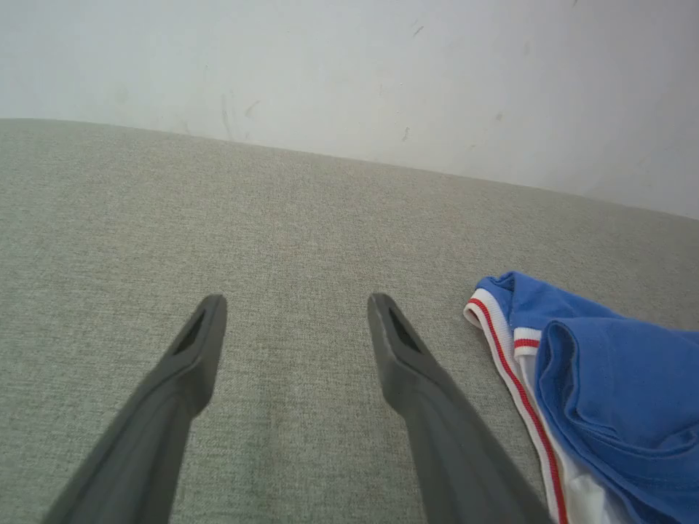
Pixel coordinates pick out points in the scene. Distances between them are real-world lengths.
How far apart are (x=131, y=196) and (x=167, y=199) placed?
0.087 ft

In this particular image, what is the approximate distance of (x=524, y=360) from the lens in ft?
0.632

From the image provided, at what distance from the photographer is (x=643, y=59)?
0.517m

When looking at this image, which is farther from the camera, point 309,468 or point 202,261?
point 202,261

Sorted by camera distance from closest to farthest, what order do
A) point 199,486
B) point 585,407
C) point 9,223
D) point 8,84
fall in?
point 199,486 < point 585,407 < point 9,223 < point 8,84

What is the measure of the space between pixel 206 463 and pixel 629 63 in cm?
68.5

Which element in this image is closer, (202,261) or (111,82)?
(202,261)

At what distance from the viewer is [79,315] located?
6.58 inches

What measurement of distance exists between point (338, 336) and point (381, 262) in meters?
0.076

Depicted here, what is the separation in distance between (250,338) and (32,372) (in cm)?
9.9

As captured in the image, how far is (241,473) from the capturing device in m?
0.135

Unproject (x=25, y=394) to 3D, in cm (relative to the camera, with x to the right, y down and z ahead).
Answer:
(-13.9, 5.7, 13.5)

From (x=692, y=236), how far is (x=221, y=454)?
1.793 ft

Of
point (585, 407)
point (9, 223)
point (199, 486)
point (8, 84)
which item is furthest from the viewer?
point (8, 84)

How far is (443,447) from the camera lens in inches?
2.54

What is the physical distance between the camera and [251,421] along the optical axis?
150 mm

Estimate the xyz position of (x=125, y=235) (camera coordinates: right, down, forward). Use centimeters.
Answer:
(-14.5, -1.8, 21.8)

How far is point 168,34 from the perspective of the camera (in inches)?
17.82

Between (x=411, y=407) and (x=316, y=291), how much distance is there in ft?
0.467

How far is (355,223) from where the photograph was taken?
0.286 m

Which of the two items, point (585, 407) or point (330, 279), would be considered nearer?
point (585, 407)

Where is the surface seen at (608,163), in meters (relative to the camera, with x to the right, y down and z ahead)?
(0.420, -0.160, 0.618)

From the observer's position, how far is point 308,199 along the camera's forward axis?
30.1 cm
